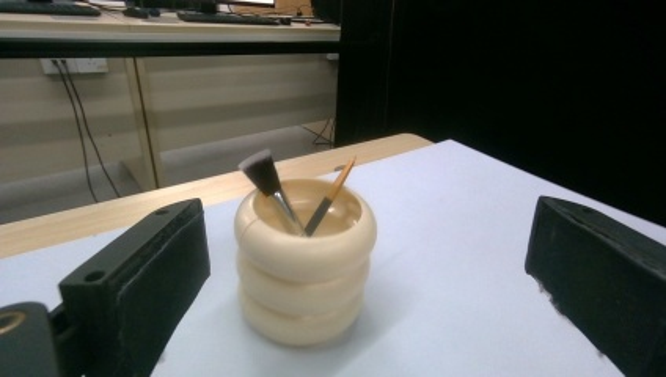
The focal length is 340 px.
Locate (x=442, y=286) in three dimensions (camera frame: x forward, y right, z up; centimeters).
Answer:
(32.2, 10.3, -9.3)

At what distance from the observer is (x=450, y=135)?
1312mm

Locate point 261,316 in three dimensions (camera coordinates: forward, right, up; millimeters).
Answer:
(243, -51, -91)

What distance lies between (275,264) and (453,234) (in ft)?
0.84

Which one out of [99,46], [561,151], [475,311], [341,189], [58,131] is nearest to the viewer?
[341,189]

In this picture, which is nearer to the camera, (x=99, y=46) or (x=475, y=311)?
(x=475, y=311)

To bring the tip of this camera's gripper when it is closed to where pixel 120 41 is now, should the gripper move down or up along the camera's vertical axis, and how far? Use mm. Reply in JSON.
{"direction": "up", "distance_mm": 374}

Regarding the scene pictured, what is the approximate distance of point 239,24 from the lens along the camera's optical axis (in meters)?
1.49

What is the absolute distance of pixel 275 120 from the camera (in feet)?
5.78

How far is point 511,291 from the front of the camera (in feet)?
1.07

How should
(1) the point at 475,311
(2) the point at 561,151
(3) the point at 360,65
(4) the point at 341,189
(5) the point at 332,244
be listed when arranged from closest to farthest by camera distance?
(5) the point at 332,244 → (4) the point at 341,189 → (1) the point at 475,311 → (2) the point at 561,151 → (3) the point at 360,65

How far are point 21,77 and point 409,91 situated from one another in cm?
134.1

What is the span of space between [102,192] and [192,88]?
0.56 metres

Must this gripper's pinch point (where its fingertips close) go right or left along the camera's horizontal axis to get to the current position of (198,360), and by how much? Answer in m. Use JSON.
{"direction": "left", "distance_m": 0.103}

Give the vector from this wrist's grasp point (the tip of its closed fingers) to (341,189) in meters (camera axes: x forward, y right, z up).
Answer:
(0.156, -0.003, 0.007)

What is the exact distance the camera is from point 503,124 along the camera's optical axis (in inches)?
43.89

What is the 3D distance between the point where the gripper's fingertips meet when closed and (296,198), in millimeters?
175

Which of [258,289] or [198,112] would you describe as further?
[198,112]

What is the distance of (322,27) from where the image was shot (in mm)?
1715

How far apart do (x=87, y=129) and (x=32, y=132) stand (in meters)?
0.15

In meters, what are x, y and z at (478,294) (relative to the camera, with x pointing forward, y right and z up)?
(0.319, 0.136, -0.099)

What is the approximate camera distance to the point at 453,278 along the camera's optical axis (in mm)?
334

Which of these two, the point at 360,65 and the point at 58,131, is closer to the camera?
the point at 58,131

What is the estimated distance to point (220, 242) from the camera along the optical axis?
0.34 m

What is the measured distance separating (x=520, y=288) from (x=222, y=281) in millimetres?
284

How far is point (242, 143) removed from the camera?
1911 mm

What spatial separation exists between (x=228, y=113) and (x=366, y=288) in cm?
142.4
